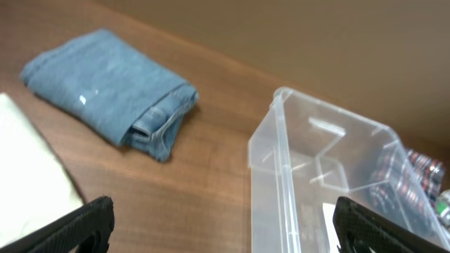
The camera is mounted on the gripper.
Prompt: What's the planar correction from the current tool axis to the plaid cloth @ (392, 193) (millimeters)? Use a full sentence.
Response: Aligning the claw with the plaid cloth @ (392, 193) in the gripper frame takes 295 millimeters right and 209 millimeters down.

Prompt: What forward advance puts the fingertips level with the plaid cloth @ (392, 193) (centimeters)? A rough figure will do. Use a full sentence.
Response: The along-axis distance from the fingertips to the plaid cloth @ (392, 193) works out to 24 centimeters.

